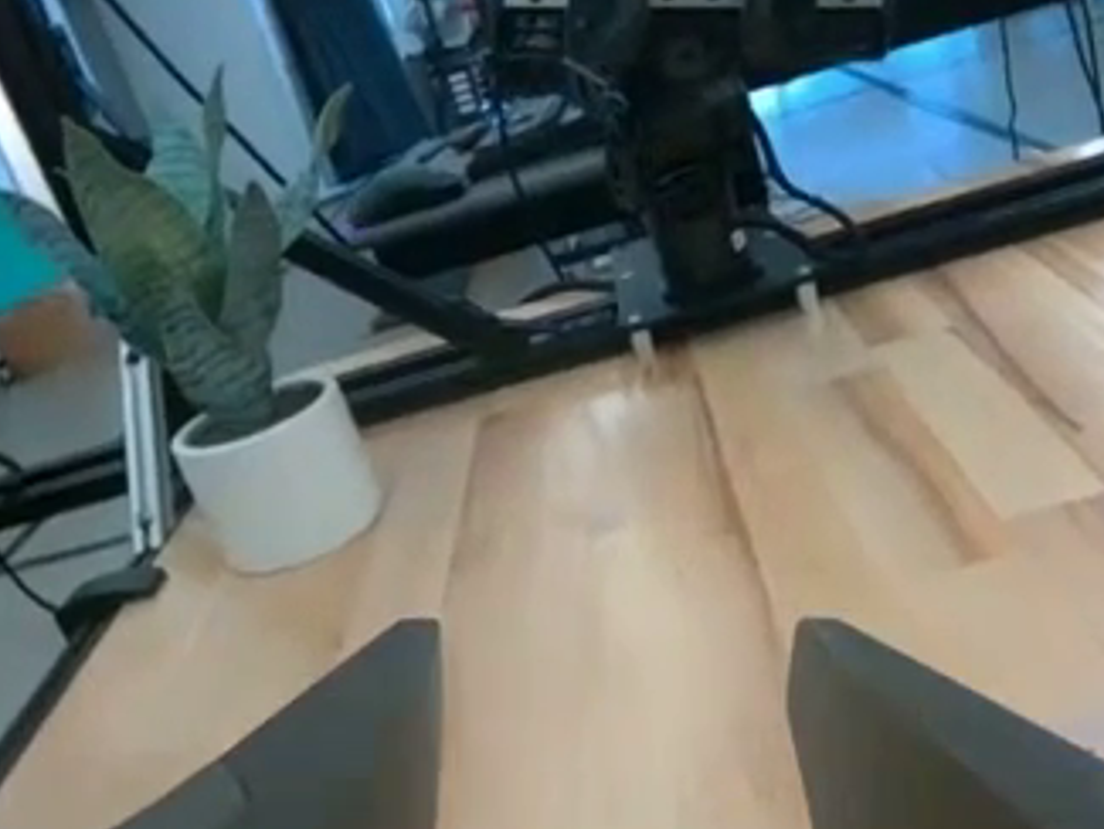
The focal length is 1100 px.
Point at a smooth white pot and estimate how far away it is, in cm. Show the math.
Location: (283, 487)
Edges: (200, 512), (363, 443)
Size in the image = √((363 − 200)² + (512 − 443)²) = 177 px
Real size ≈ 9.2 cm
Depth = focal length × real size / size in the image = 1100 × 9.2 / 177 = 57.2 cm
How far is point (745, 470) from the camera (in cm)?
51.8
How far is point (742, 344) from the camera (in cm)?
66.4
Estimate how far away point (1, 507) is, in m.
0.782
